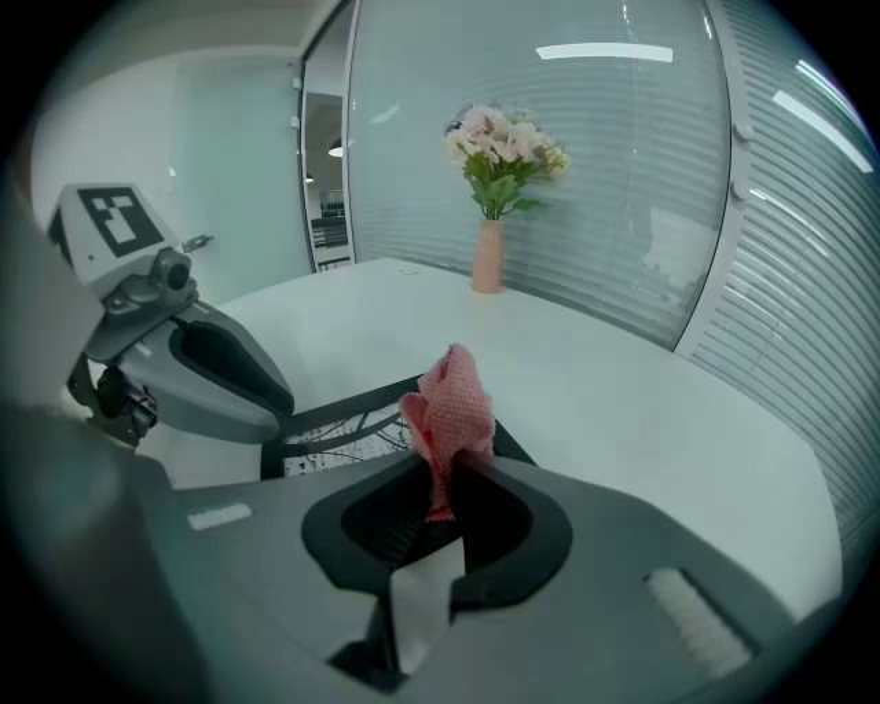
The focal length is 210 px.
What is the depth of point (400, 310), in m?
0.298
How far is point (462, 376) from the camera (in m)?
0.105
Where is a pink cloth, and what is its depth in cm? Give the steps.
Pixel: (450, 417)
Endpoints: (413, 441), (494, 422)
Size in pixels = sqrt((494 - 413)^2 + (441 - 422)^2) = 83 px
Physical size: about 4.2 cm
Distance from the camera = focal length * physical size / size in pixels = 210 * 4.2 / 83 = 10.6 cm
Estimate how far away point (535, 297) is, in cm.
36.3
